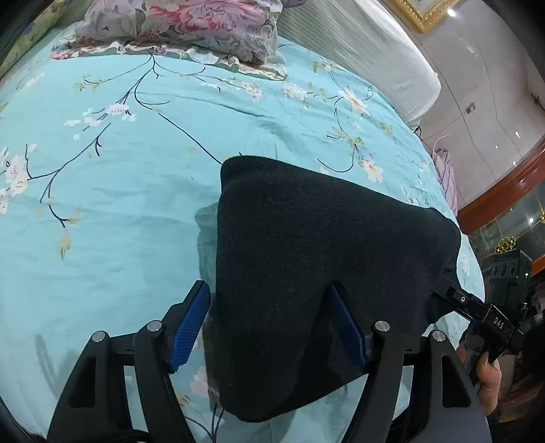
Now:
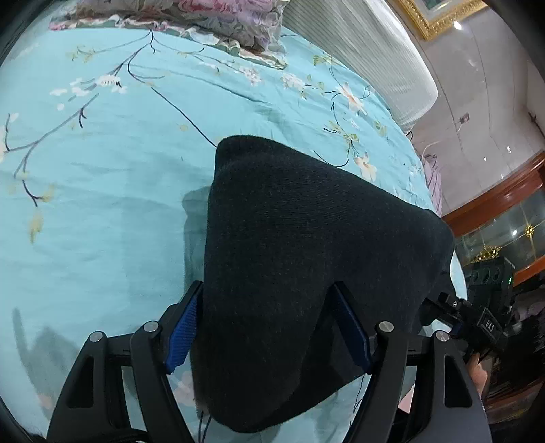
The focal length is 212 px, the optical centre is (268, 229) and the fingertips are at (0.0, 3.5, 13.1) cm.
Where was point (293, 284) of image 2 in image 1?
[289, 285]
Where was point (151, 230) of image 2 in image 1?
[169, 243]
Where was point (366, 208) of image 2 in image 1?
[363, 211]
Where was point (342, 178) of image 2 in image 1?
[335, 186]
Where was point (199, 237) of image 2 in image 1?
[212, 247]
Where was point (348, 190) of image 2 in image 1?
[341, 196]
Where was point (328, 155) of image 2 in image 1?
[332, 162]
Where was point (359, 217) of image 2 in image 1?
[357, 220]
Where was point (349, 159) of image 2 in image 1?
[353, 164]
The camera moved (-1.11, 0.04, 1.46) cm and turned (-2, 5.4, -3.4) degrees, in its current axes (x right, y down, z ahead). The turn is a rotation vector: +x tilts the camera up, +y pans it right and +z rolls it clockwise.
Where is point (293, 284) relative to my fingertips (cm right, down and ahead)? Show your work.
Same point in image 1: (289, 285)
Lens distortion: small
Without the rotation = (289, 285) rotated by (2, -5.4, 3.4) degrees = (266, 277)
Disparity in x = 266 - 293 = -27 px
Pixels from centre = 266 - 268 = -2 px
Depth = (focal length * move right - pixels from centre * move ahead) / disparity = (212 * (-1.11) - (-2) * 1.46) / (-27) = (-235.32 - (-2.92)) / (-27) = -232.4 / (-27) = 8.6 cm
Right of the camera = (x - centre x) * depth / focal length = (293 - 268) * 8.6 / 212 = 1.0 cm
Down from the camera = (y - centre y) * depth / focal length = (284 - 229) * 8.6 / 212 = 2.2 cm
Offset = (right, down, depth) - fingertips = (1.0, 2.2, 8.6) - (0.0, 3.5, 13.1) = (1.0, -1.3, -4.5) cm
Would closing now pinch that exact spot? no
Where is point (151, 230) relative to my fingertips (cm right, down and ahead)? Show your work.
Same point in image 1: (169, 243)
Lens distortion: too large to triangulate
Depth by eye ~ 11.1 cm
Right of the camera ~ -6.9 cm
Down from the camera ~ 0.0 cm
Offset = (right, down, depth) - fingertips = (-6.9, 0.0, 11.1) - (0.0, 3.5, 13.1) = (-6.9, -3.5, -2.0) cm
Would closing now pinch that exact spot? no
